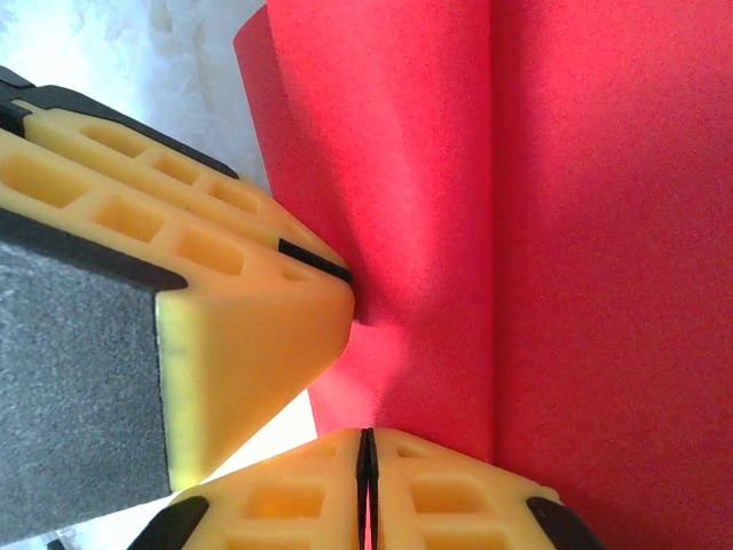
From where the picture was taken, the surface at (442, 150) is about 0.069m away.
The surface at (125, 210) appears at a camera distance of 0.066m.
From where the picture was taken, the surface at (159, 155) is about 0.086m away.
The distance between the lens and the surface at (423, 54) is 0.068m.
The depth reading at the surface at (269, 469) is 0.072m.
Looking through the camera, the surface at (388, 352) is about 0.084m away.
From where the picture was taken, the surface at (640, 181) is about 0.053m away.
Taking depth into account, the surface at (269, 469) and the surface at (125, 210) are 0.046m apart.
